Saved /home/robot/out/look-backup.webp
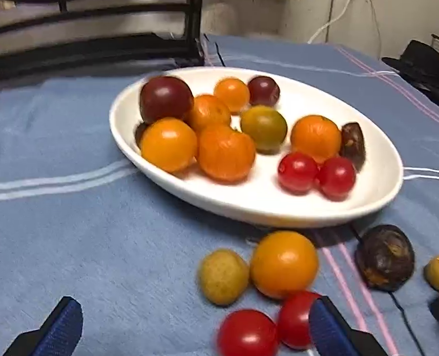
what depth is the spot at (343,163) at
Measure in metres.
0.221
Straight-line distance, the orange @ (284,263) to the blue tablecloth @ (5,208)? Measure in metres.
0.195
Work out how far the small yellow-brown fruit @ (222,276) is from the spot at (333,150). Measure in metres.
0.159
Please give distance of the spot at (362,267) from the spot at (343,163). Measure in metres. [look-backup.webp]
0.080
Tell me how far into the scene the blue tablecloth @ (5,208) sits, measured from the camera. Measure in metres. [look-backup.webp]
0.191
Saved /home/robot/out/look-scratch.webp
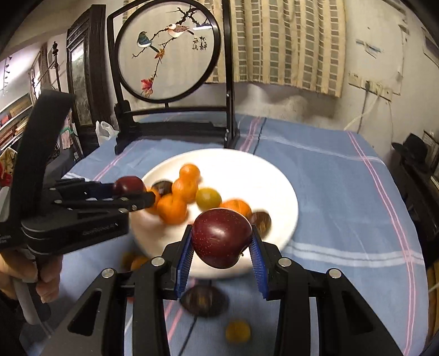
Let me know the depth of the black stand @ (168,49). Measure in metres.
0.312
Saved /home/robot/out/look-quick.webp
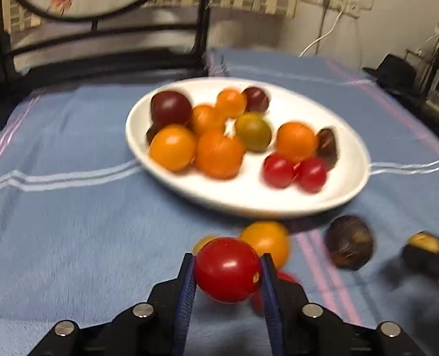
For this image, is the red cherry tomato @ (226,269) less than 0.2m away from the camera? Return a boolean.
True
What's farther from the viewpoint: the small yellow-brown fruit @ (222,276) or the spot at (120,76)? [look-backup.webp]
spot at (120,76)
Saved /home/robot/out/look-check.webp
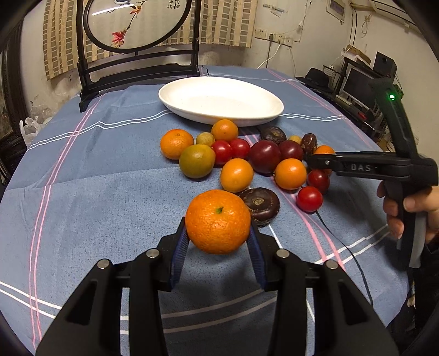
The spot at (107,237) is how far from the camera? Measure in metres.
0.133
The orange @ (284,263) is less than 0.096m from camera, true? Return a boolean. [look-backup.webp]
False
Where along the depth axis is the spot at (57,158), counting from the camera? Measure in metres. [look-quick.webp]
0.243
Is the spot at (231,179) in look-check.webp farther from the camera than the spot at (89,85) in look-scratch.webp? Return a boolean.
False
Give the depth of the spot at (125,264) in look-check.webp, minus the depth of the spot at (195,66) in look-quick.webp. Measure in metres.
-0.320
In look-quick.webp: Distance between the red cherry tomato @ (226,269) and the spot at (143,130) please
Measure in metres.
0.190
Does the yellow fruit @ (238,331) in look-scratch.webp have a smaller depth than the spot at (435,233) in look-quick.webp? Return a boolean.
True
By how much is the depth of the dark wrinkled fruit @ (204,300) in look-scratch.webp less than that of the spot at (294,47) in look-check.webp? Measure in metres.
0.796
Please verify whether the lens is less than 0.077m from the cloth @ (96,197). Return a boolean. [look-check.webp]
False
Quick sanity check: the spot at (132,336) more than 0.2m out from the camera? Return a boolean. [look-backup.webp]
False
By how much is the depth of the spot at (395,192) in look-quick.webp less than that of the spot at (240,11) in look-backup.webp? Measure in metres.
0.778
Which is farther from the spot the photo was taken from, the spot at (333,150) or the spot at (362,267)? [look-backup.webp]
spot at (333,150)
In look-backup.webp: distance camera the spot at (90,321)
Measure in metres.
0.139
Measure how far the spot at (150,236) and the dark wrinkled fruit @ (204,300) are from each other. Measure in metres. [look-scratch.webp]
0.116
